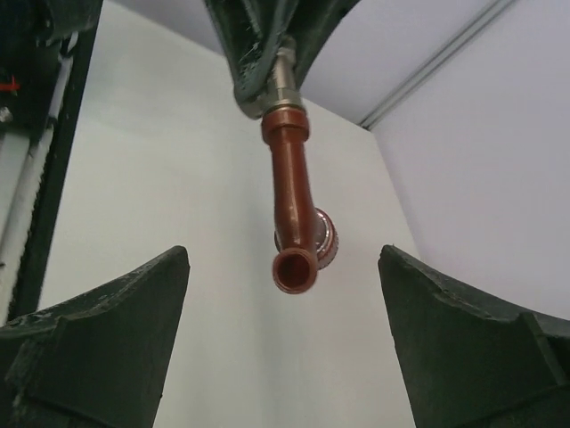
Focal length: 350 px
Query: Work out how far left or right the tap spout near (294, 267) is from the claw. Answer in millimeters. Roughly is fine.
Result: Roughly 5 millimeters to the right for the tap spout near (294, 267).
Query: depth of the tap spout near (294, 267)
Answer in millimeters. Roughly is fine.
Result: 159 millimeters.
